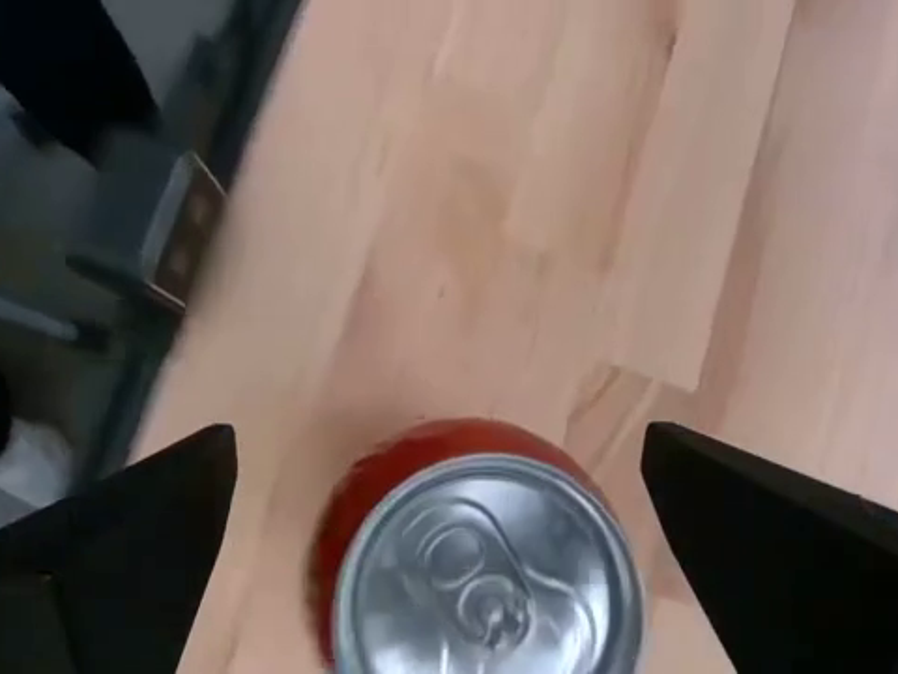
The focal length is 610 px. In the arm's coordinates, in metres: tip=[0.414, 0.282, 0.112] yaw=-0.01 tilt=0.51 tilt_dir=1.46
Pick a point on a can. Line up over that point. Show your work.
Can: pixel (476, 579)
Spot straight below the gripper: (448, 445)
Error right in the picture: about 0.004 m
Error up in the picture: about -0.023 m
Picture right, in the arm's axes = (cos(yaw), sin(yaw)) = (cos(-0.01), sin(-0.01)) = (1.000, -0.010)
Picture up, in the arm's axes = (-sin(yaw), cos(yaw)) = (0.010, 1.000)
Move = error right * picture right + error up * picture up = 0.004 * (1.000, -0.010) + (-0.023) * (0.010, 1.000) = (0.004, -0.023) m
New position = tip + move = (0.414, 0.282) + (0.004, -0.023) = (0.418, 0.259) m
Length of the move = sqrt(0.004^2 + (-0.023)^2) = 0.023 m
Lined up before moving (within 0.02 m)? 0.023 >= 0.02, so no
